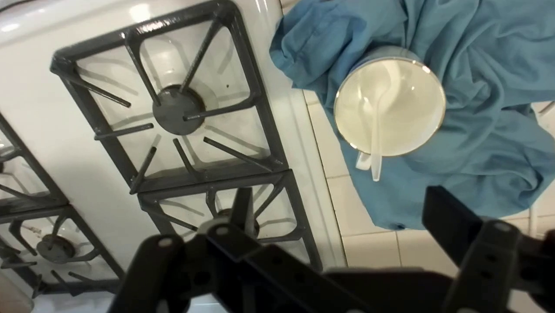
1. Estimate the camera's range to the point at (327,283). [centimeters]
8.0 cm
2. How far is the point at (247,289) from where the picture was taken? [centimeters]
9.5 cm
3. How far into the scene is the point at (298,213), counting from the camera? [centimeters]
49.4 cm
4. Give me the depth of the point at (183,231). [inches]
22.4 in
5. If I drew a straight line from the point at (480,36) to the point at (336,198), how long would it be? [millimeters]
262 mm
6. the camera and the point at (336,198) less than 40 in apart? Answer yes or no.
yes
